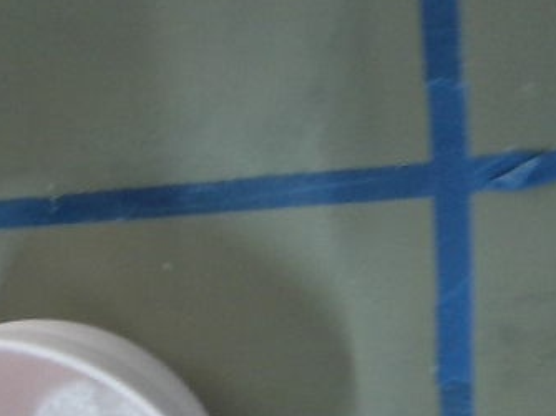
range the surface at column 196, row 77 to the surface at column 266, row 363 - 9.0 cm
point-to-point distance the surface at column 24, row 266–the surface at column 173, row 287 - 5.0 cm
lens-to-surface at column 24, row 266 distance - 24.1 cm
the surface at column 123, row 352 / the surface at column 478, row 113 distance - 12.1 cm
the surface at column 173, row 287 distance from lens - 23.6 cm
